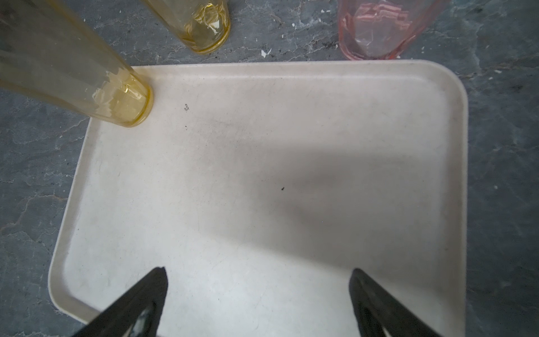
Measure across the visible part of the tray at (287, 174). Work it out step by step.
True size ≈ 39.0 cm
Edges: (68, 199), (465, 198)
Size in the image = √((465 - 68)² + (199 - 198)²) = 397 px
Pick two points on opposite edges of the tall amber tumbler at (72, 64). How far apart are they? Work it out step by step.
True size ≈ 6.8 cm
Edges: (59, 105), (85, 25)
Size in the image = √((85 - 59)² + (105 - 25)²) = 84 px
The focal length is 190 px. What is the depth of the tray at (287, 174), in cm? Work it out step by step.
Depth = focal length · true size / size in the image = 190 · 39.0 / 397 = 18.7 cm
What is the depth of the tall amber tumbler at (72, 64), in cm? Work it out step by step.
Depth = focal length · true size / size in the image = 190 · 6.8 / 84 = 15.4 cm
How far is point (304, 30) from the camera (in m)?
0.20
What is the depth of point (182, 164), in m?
0.21
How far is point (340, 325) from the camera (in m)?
0.15
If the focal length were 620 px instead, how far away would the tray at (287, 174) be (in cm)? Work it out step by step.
Depth = focal length · true size / size in the image = 620 · 39.0 / 397 = 60.9 cm
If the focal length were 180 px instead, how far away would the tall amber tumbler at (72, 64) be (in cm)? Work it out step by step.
Depth = focal length · true size / size in the image = 180 · 6.8 / 84 = 14.6 cm
